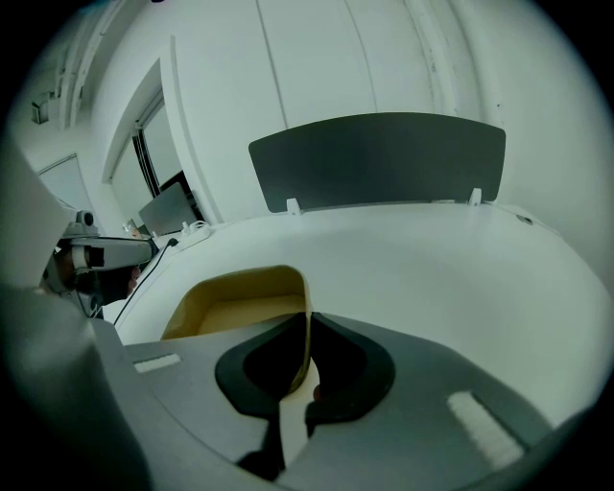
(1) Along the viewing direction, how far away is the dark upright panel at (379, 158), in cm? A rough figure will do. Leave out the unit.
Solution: 32
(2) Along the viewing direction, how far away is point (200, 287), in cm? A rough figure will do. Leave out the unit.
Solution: 17
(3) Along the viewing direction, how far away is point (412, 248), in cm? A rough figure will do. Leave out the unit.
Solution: 24
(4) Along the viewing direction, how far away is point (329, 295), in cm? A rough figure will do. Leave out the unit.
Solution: 20
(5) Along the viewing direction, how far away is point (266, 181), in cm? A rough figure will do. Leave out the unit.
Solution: 43
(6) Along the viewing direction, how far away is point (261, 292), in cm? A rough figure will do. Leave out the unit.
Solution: 16
